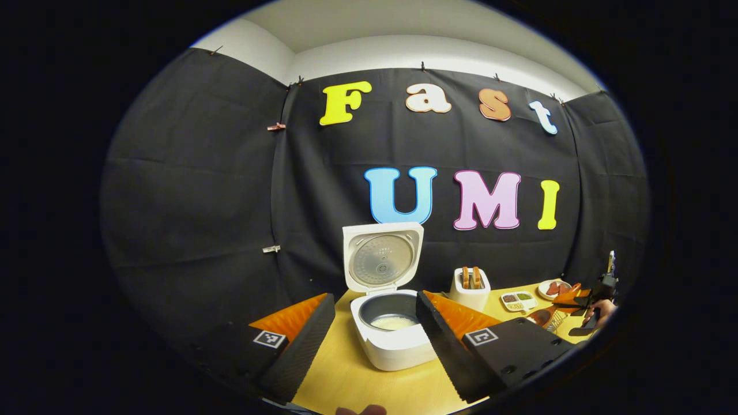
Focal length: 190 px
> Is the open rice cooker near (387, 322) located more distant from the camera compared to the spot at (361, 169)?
No.
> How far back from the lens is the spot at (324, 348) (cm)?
40.5 cm.
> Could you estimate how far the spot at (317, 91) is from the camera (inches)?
34.0 in.
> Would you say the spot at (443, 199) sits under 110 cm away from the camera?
Yes.
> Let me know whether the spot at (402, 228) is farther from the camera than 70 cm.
No.
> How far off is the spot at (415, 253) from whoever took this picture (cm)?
55.5 cm.
